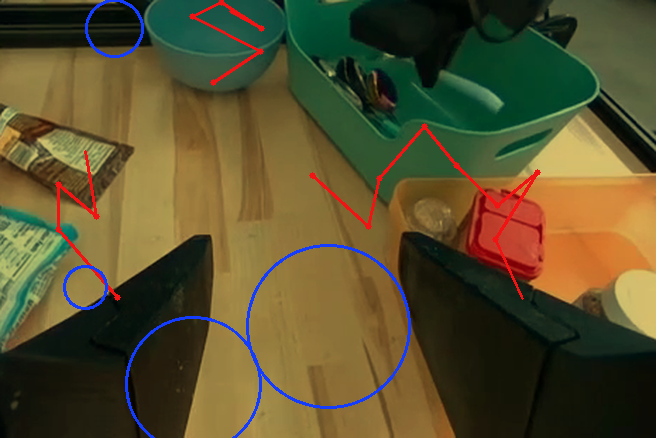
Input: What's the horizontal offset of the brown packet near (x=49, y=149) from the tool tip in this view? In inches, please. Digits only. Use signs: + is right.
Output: -8.4
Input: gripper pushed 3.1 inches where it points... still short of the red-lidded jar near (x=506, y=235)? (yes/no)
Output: Yes
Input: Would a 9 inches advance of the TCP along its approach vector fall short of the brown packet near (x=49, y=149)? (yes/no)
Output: Yes
